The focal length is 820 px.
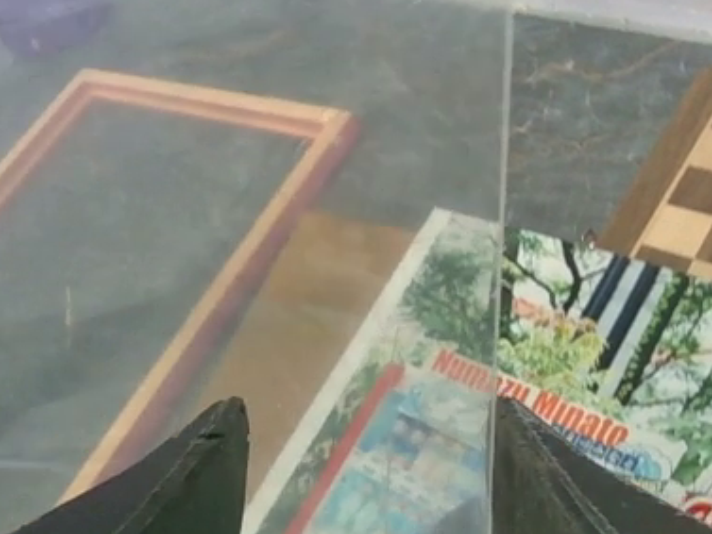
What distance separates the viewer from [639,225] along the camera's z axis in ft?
1.525

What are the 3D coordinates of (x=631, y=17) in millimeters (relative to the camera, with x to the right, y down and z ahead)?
(202, -181, 603)

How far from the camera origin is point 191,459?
0.109 metres

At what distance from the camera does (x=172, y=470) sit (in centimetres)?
10.4

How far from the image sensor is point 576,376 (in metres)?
0.413

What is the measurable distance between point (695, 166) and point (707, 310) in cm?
10.9

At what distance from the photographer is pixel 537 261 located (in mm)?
460

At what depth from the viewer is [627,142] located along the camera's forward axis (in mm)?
535

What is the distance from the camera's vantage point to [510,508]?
0.408 feet

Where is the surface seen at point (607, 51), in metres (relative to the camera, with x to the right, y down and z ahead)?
(0.181, -0.154, 0.592)

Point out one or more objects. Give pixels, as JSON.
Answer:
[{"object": "pane", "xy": [199, 148]}]

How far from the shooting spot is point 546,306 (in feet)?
1.450
